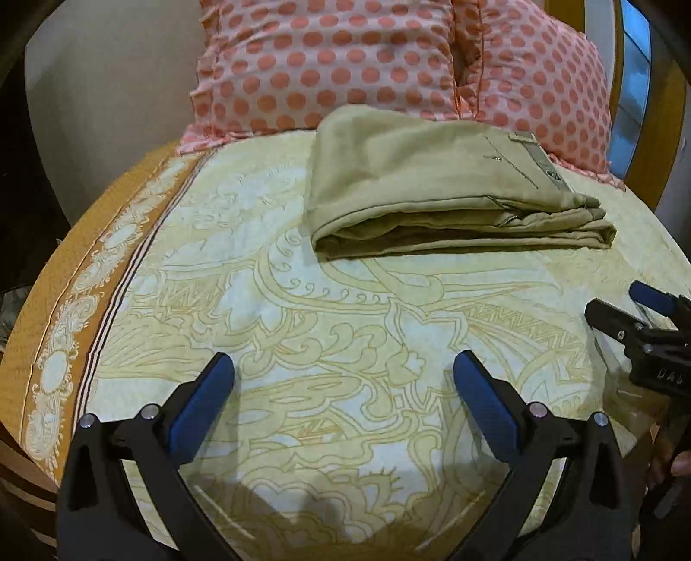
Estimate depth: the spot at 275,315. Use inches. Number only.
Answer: 5.4
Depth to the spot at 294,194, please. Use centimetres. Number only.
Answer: 21.5
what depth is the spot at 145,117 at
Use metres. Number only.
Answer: 0.383
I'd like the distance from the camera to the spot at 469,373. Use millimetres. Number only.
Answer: 94
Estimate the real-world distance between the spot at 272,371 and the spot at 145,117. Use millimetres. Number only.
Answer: 648
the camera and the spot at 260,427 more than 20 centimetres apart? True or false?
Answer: false
